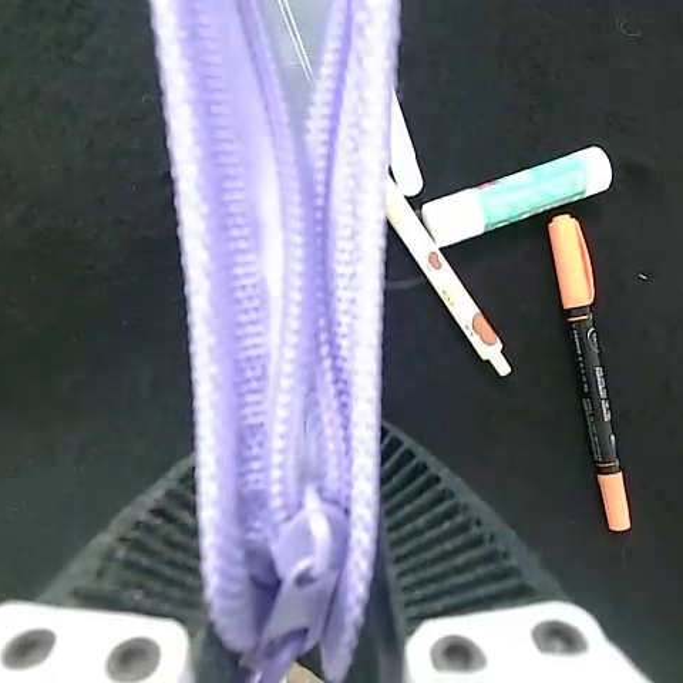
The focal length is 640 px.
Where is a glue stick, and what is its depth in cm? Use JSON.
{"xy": [517, 195], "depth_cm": 26.8}
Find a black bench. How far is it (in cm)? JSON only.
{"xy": [46, 214], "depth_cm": 26.2}
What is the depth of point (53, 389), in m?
0.262
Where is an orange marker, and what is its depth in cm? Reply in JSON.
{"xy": [591, 370], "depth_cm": 28.1}
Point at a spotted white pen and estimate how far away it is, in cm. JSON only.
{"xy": [450, 292], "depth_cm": 27.4}
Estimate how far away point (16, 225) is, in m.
0.261
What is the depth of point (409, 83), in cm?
27.8
